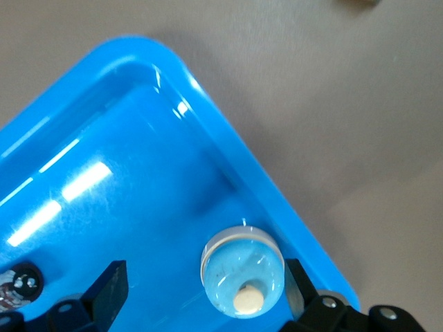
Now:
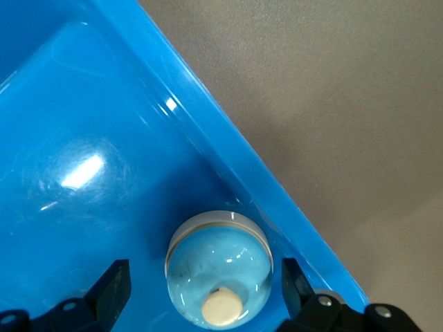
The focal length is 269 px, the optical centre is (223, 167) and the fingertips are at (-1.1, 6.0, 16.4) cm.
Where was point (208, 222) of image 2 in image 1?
[234, 236]
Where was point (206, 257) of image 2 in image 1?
[235, 262]
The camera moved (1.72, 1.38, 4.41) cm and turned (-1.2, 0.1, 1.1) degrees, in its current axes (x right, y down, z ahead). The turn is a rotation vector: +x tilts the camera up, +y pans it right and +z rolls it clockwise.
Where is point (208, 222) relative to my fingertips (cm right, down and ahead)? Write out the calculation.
Same point in image 1: (234, 236)
Lens distortion: small
With the camera's turn undone = (234, 236) rotated by (1.2, -0.1, -1.1) degrees = (235, 230)
Parallax in x = 235 - 208 = 27 px
Pixels from centre = 235 - 223 = 12 px
Depth = (focal length · move right - pixels from centre · move ahead) / parallax = (269 · 1.72 - 12 · 4.41) / 27 = (462.68 - 52.92) / 27 = 409.76 / 27 = 15.2 cm
Right of the camera = (x - centre x) · depth / focal length = (208 - 223) · 15.2 / 269 = -0.8 cm
Down from the camera = (y - centre y) · depth / focal length = (222 - 167) · 15.2 / 269 = 3.1 cm
From the fingertips = (right, down, depth) - fingertips = (-0.8, 3.1, 15.2) - (-1.1, 6.0, 16.4) = (0.3, -2.9, -1.2) cm
Between the fingers? no
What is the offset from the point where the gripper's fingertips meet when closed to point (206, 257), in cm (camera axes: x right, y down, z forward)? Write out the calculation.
Same point in image 1: (235, 262)
Lens distortion: small
With the camera's turn undone = (235, 262) rotated by (1.2, -0.1, -1.1) degrees = (236, 255)
Parallax in x = 236 - 206 = 30 px
Pixels from centre = 236 - 223 = 13 px
Depth = (focal length · move right - pixels from centre · move ahead) / parallax = (269 · 1.72 - 13 · 4.41) / 30 = (462.68 - 57.33) / 30 = 405.35 / 30 = 13.5 cm
Right of the camera = (x - centre x) · depth / focal length = (206 - 223) · 13.5 / 269 = -0.9 cm
Down from the camera = (y - centre y) · depth / focal length = (257 - 167) · 13.5 / 269 = 4.5 cm
From the fingertips = (right, down, depth) - fingertips = (-0.9, 4.5, 13.5) - (-1.1, 6.0, 16.4) = (0.2, -1.5, -2.9) cm
Between the fingers? maybe
